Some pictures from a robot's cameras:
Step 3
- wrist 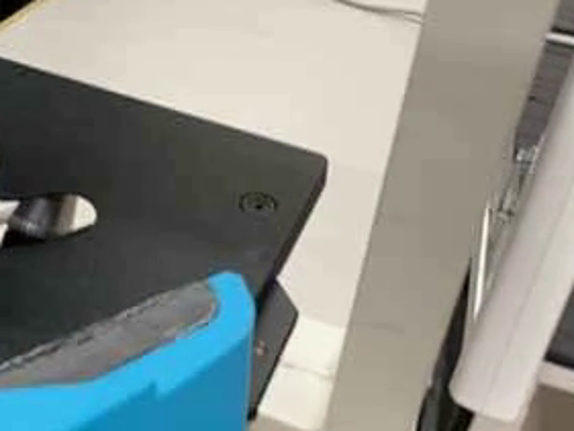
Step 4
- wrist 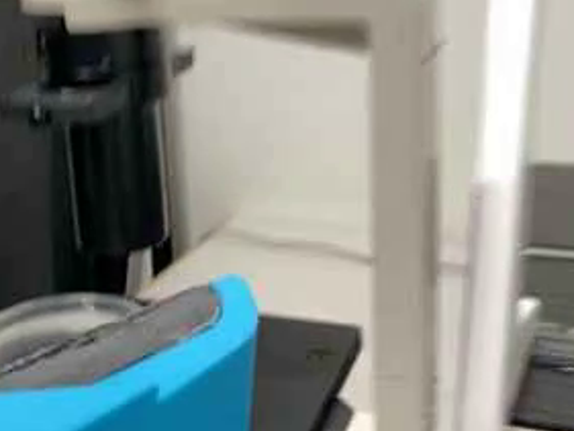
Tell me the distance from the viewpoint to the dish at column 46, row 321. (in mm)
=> 494 mm.
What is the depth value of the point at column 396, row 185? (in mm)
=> 365 mm.
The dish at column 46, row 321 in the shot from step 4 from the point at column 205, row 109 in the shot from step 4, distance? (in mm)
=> 686 mm.
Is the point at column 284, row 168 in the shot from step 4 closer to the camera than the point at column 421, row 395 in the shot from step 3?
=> No.
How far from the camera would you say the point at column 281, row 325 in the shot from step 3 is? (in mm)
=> 264 mm.
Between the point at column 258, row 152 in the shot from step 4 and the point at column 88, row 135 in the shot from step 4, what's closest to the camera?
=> The point at column 88, row 135 in the shot from step 4.
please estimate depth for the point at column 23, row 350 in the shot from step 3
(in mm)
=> 239 mm.
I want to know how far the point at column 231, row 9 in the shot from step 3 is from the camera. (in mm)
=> 800 mm.
